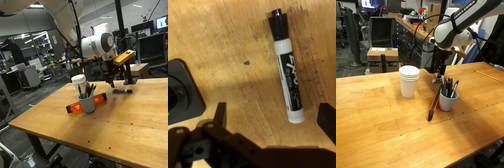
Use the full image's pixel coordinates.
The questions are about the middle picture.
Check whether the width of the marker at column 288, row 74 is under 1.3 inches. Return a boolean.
True

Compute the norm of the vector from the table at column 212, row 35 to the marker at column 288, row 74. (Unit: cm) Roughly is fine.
About 9 centimetres.

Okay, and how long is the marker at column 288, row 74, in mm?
About 121 millimetres.

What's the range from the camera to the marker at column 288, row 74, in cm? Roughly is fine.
About 17 centimetres.

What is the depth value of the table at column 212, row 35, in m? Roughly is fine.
About 0.19 metres.

